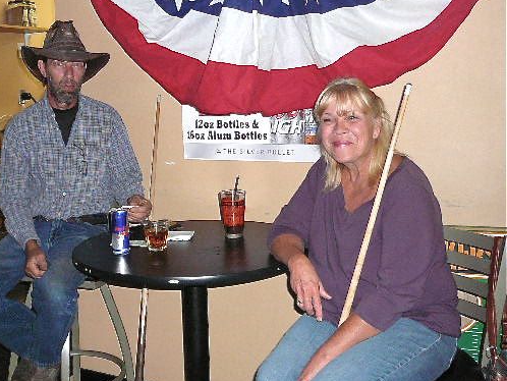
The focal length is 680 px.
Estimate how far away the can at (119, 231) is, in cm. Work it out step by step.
Opposite edges: (119, 207), (119, 254)
Real span ≈ 14.5 cm
Span in the image = 254 - 207 = 47 px
Distance = focal length * real span / span in the image = 680 * 14.5 / 47 = 209.8 cm
